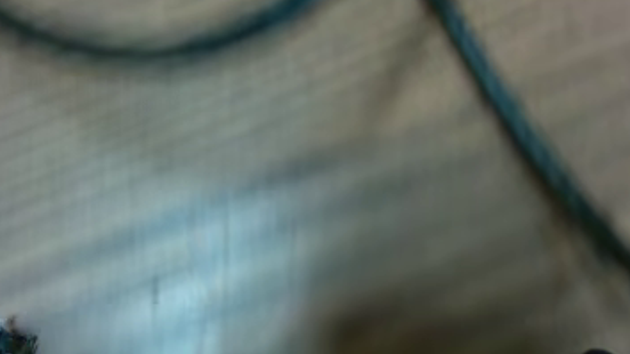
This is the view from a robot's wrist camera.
1. Give me the range from the camera to the spot at pixel (454,25).
around 116 millimetres
2. Tell me how far it is between the spot at pixel (395,132) and the spot at pixel (616,2).
around 54 millimetres
3. Given 200 millimetres, is the spot at pixel (616,2) nearer the camera than that? Answer yes or no.
yes
